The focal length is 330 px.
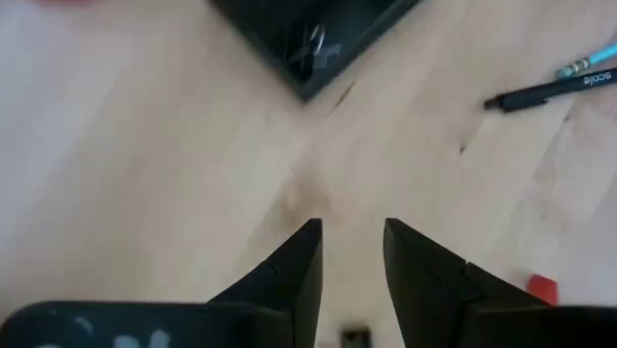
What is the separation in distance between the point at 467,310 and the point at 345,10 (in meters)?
0.224

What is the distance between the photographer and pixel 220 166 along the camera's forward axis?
226 millimetres

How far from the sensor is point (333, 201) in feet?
0.738

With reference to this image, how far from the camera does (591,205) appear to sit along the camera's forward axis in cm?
22.9

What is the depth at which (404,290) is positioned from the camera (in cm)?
8.2

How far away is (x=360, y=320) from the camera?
0.218 meters

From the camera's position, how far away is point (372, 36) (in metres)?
0.236

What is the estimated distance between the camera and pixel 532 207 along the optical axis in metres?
0.228

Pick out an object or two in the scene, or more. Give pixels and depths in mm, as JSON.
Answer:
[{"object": "dark pen", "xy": [561, 87], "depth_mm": 228}]

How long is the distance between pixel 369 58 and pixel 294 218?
124mm

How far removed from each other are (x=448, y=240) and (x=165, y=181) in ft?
0.642

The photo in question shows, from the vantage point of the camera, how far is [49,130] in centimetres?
22.5

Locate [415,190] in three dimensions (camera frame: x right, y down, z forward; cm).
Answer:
(7.4, 1.2, 22.7)

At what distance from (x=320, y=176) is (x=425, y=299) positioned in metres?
0.160

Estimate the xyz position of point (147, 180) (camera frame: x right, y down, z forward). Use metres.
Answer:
(-0.108, 0.004, 0.224)
